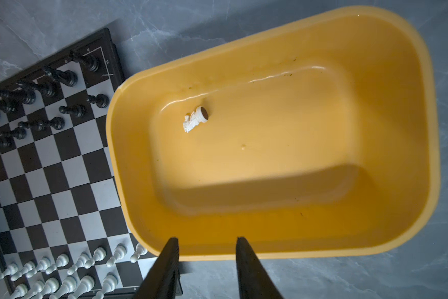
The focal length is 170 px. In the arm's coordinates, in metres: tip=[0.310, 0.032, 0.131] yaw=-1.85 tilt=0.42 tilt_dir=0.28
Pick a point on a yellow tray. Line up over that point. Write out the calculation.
Yellow tray: pixel (404, 133)
Where the gripper would land: (226, 182)
Error right in the image ~ 0.135 m
Error up in the image ~ 0.056 m
Image right, in the arm's axes = (cos(yaw), sin(yaw)) = (cos(-1.85), sin(-1.85)) = (-0.276, -0.961)
Image up, in the arm's axes = (-sin(yaw), cos(yaw)) = (0.961, -0.276)
Move = error right * image right + error up * image up = 0.135 * (-0.276, -0.961) + 0.056 * (0.961, -0.276) = (0.017, -0.145) m
New position = tip + move = (0.310, 0.032) + (0.017, -0.145) = (0.327, -0.113) m
Length of the move = sqrt(0.017**2 + (-0.145)**2) = 0.146 m
Lined up before moving (within 0.02 m)? 0.146 >= 0.02, so no
